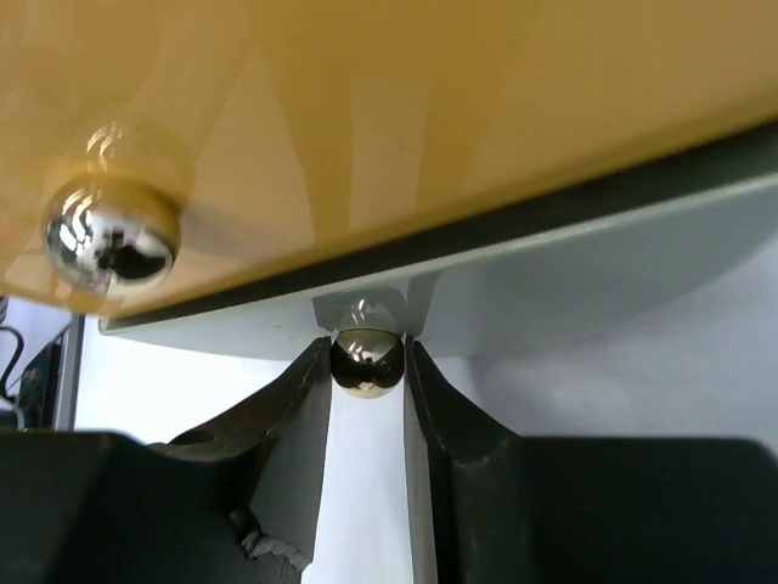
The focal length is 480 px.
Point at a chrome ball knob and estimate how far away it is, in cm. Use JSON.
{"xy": [112, 236], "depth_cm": 8.7}
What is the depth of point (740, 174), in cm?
7.1
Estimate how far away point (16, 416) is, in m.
0.434
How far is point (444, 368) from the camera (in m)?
0.194
